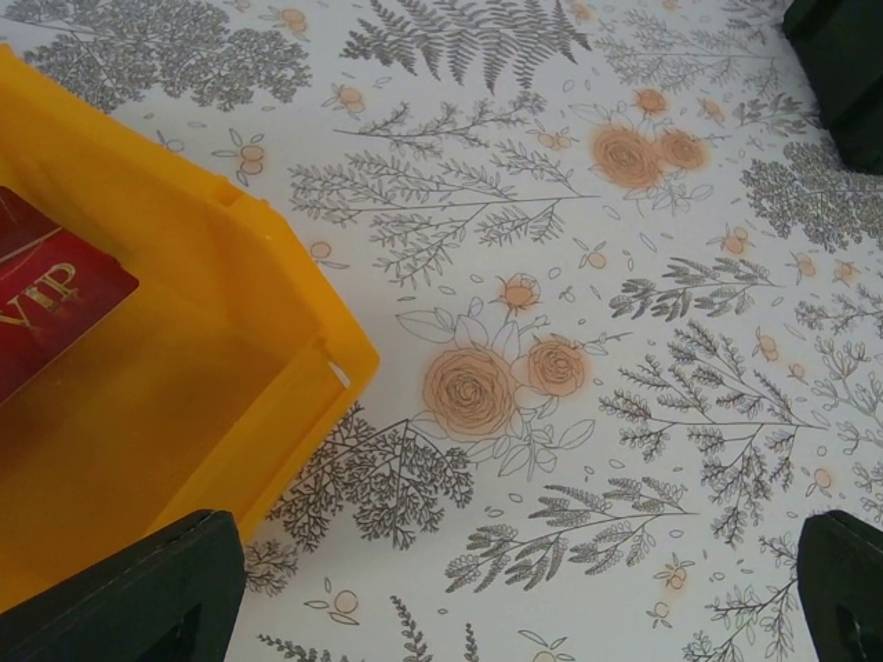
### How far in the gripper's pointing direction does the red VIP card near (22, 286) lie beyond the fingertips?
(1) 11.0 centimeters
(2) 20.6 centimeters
(1) 11.0 centimeters

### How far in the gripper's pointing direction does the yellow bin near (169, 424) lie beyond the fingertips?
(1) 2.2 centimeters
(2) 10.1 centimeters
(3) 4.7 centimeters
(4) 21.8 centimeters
(2) 10.1 centimeters

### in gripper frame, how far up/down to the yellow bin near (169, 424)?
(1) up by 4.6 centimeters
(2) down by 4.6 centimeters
(2) down by 4.6 centimeters

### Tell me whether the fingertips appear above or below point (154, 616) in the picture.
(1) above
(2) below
(1) above

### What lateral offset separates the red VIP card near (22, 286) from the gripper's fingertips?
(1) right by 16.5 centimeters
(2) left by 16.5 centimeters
(2) left by 16.5 centimeters

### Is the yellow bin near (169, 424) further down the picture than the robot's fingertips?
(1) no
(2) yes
(1) no

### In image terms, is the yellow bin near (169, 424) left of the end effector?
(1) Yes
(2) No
(1) Yes

